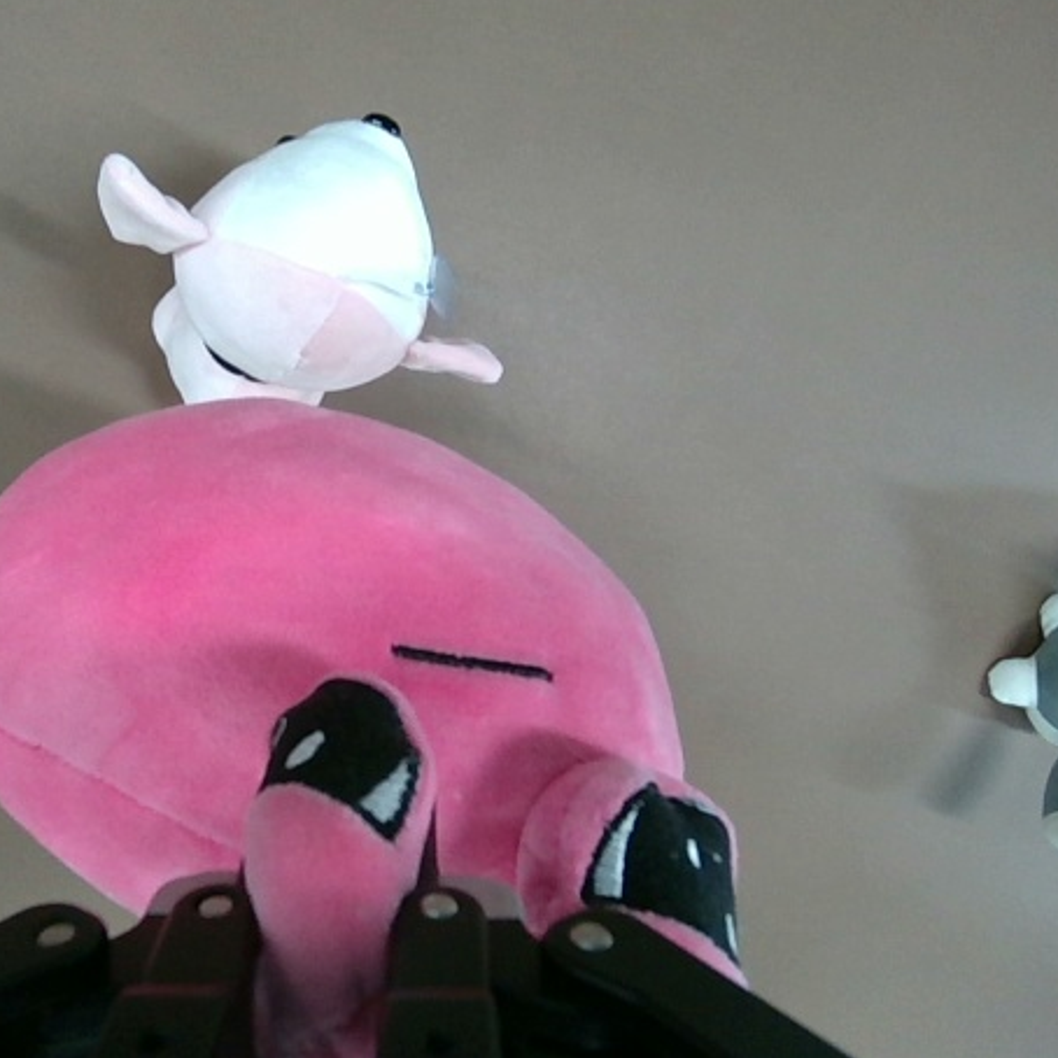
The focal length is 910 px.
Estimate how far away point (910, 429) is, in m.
0.653
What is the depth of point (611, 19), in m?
0.509
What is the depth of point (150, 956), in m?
0.109
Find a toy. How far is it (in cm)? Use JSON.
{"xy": [199, 569], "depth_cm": 17.8}
